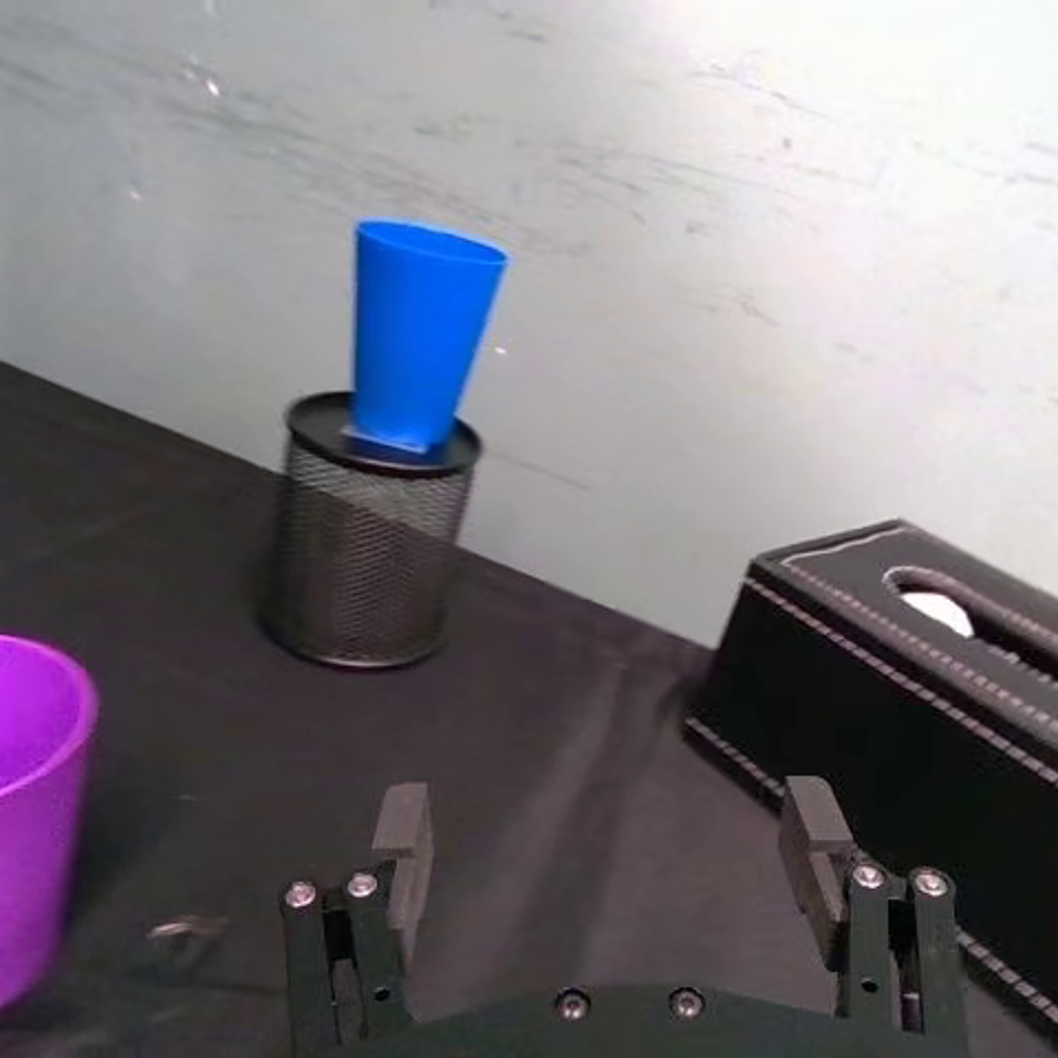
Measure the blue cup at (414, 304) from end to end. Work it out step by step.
Real size ≈ 9.6 cm
Edge pixels: (376, 439), (436, 229)
Apparent size = √((436 − 376)² + (439 − 229)²) = 218 px
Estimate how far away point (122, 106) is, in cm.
80.4
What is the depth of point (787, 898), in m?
0.315
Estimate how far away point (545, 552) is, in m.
0.781
